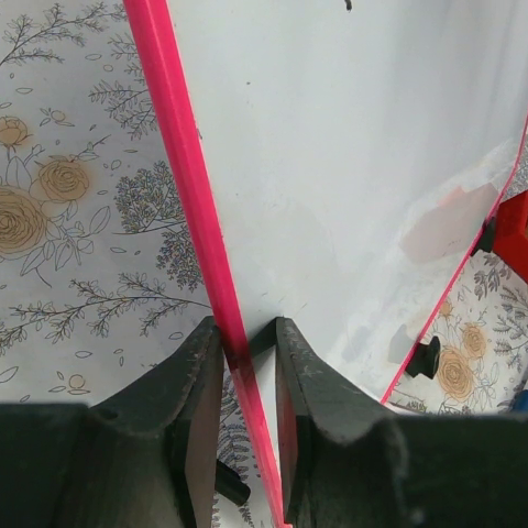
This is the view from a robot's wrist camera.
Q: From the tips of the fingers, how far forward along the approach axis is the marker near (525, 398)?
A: 8.3 centimeters more.
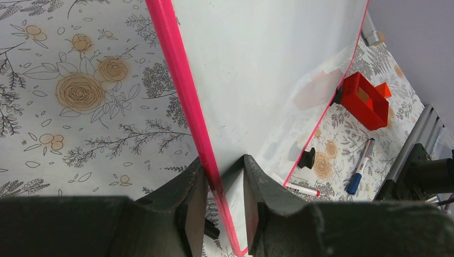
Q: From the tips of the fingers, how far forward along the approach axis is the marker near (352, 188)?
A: 8.0 centimeters more.
